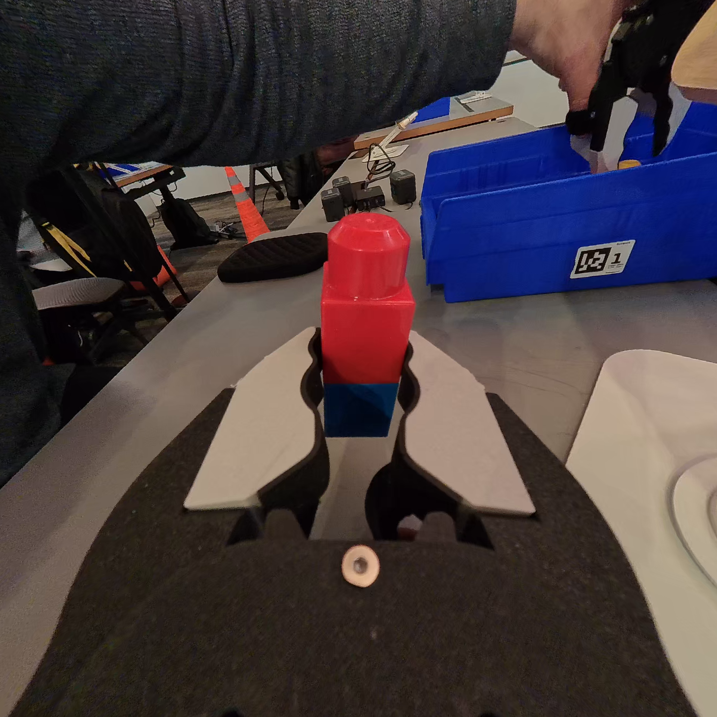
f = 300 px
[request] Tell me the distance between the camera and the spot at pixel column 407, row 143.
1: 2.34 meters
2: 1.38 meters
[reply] 2
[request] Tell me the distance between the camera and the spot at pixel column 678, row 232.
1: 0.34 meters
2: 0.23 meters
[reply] 2
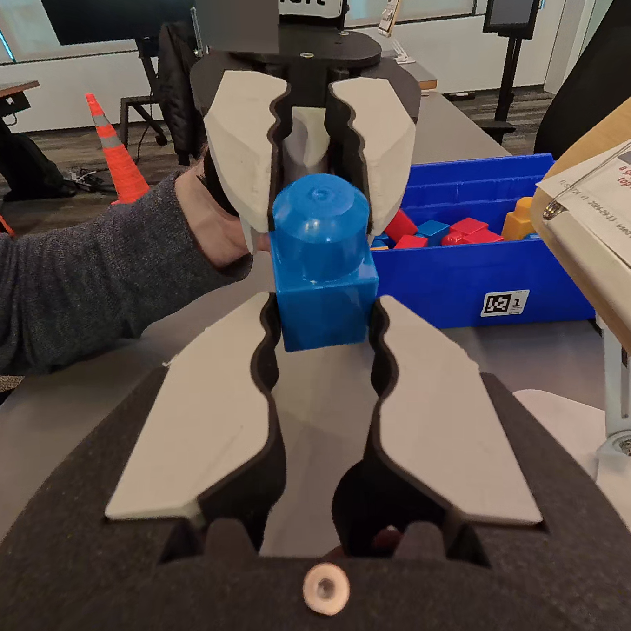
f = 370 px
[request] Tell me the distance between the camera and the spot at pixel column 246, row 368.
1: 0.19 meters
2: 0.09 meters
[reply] 2
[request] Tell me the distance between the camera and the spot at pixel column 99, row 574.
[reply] 0.05 meters
